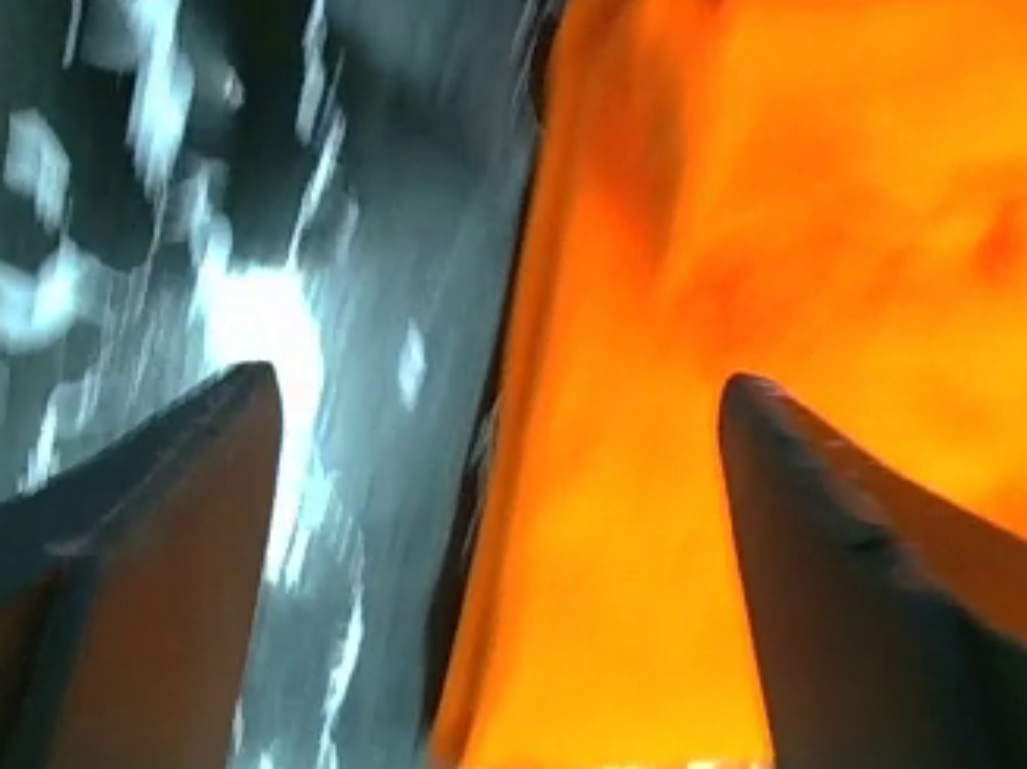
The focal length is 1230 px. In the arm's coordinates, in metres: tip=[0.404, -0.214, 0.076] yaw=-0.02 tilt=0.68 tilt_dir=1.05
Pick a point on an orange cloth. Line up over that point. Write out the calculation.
Orange cloth: pixel (984, 117)
Going straight down, the gripper lands at: (371, 261)
Gap right in the picture: about 0.094 m
Gap up in the picture: about 0.025 m
Picture right, in the arm's axes = (cos(yaw), sin(yaw)) = (cos(-0.02), sin(-0.02)) = (1.000, -0.020)
Picture up, in the arm's axes = (-sin(yaw), cos(yaw)) = (0.020, 1.000)
Move = gap right * picture right + gap up * picture up = 0.094 * (1.000, -0.020) + 0.025 * (0.020, 1.000) = (0.095, 0.023) m
Target = tip + move = (0.404, -0.214) + (0.095, 0.023) = (0.499, -0.191) m
Distance to move = sqrt(0.095^2 + 0.023^2) = 0.098 m
Lined up to begin with (within 0.02 m)? 0.098 >= 0.02, so no
